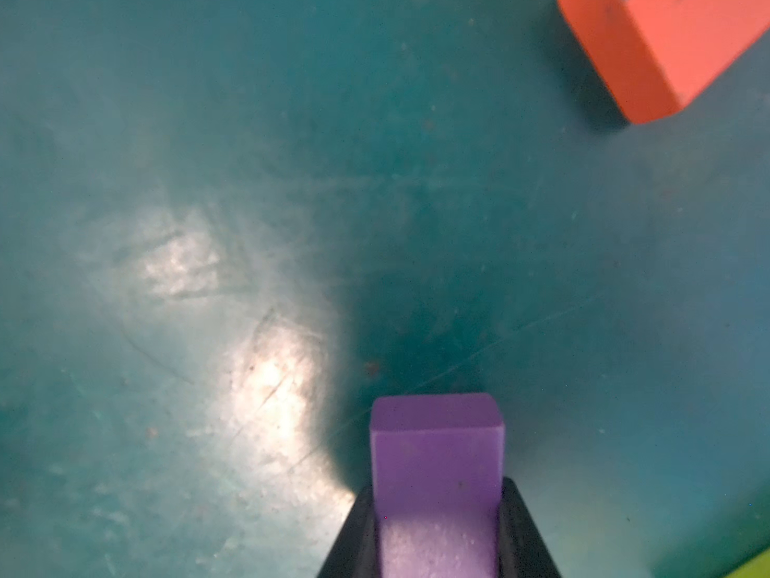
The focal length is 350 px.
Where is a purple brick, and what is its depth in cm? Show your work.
Location: (435, 435)
Endpoints: (372, 485), (501, 485)
Span in pixels = 501 - 372 = 129 px
Actual span ≈ 2.9 cm
Depth = focal length * actual span / span in pixels = 350 * 2.9 / 129 = 7.9 cm
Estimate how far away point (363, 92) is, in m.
0.071
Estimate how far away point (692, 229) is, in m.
0.084
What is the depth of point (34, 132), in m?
0.068
